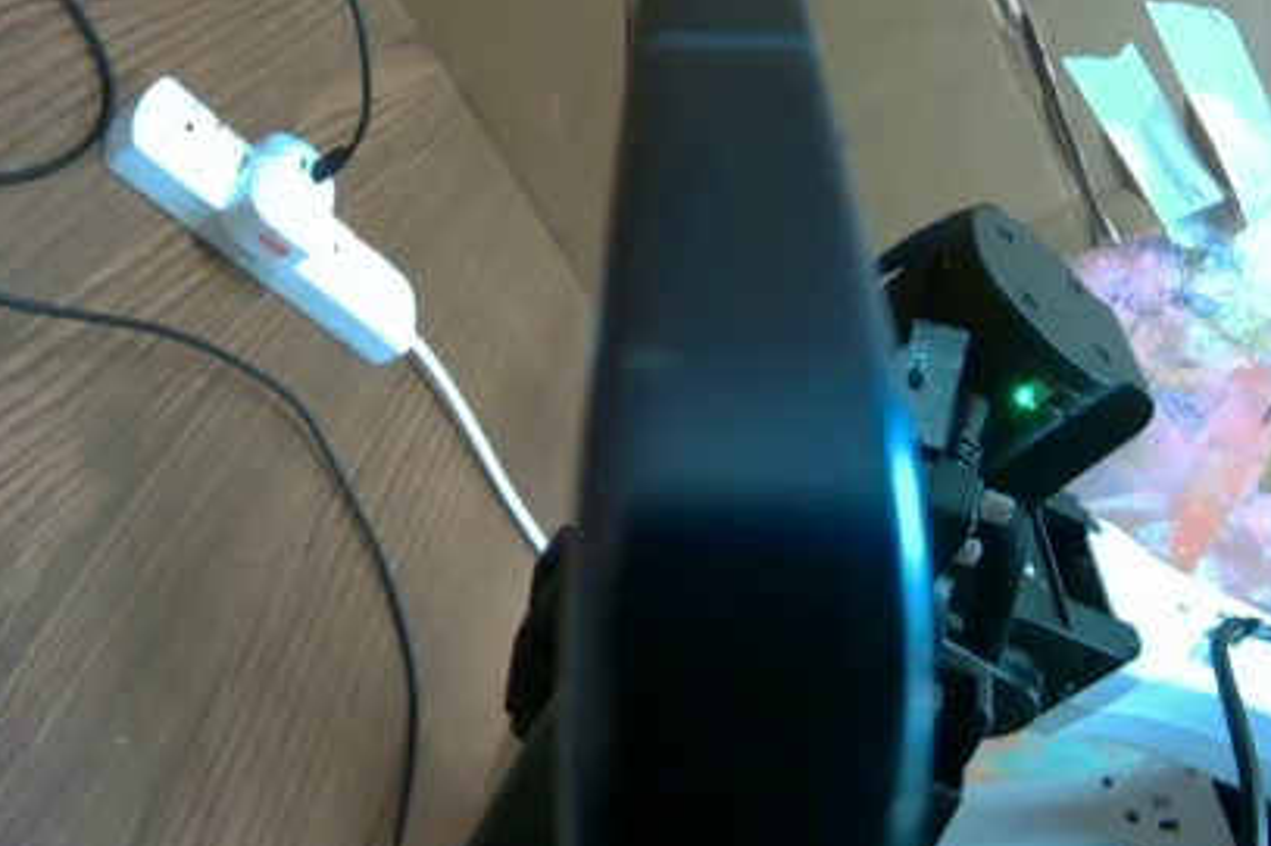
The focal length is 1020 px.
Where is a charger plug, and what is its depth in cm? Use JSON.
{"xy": [242, 195], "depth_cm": 52.0}
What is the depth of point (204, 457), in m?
0.484
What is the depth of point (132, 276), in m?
0.486
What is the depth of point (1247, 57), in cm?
77.8
